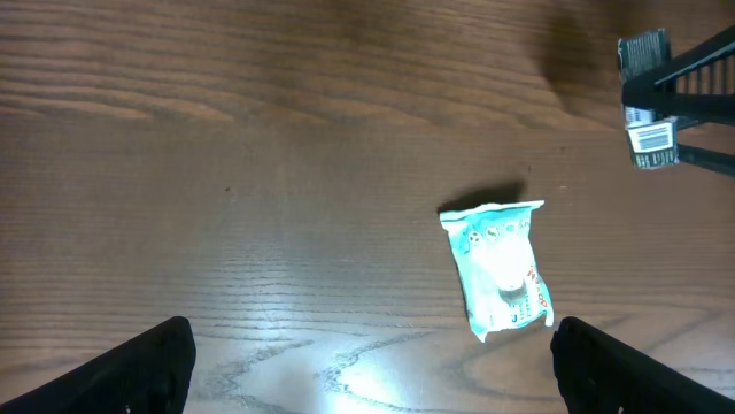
Calculate the distance from the surface at <458, 132> to the surface at <106, 237>. Report lengths in inches. A rough figure will do. 12
Please tell me the depth of the surface at <55, 284> as seen from the camera. Report lengths in inches. A rough figure will do. 11
How much distance separates the camera from the surface at <106, 237> (inches)? A rough figure will do. 11
I need to know if the surface at <22, 90> is closer than 6in to the camera. True or false? false
